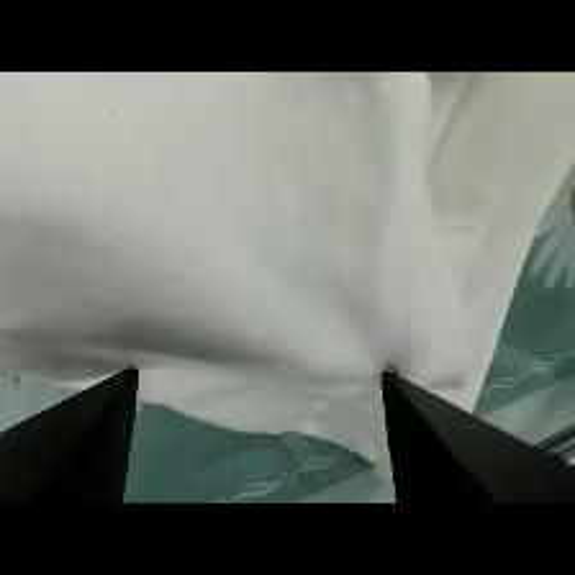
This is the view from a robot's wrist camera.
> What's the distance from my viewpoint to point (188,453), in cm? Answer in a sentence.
The estimated depth of point (188,453) from the camera is 26.4 centimetres.
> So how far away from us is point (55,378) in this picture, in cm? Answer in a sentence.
Seen from the camera, point (55,378) lies at a depth of 22.1 centimetres.
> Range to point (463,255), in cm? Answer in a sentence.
From the viewpoint of this photo, point (463,255) is 31.0 centimetres away.
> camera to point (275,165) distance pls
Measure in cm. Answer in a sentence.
The z-distance from the camera to point (275,165) is 23.9 centimetres.
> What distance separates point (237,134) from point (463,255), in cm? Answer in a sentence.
The segment joining point (237,134) and point (463,255) has a length of 14.3 centimetres.
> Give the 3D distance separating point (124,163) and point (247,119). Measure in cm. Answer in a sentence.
The distance of point (124,163) from point (247,119) is about 4.9 centimetres.
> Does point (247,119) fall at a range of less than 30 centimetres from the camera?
Yes.
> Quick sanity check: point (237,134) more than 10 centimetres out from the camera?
Yes.
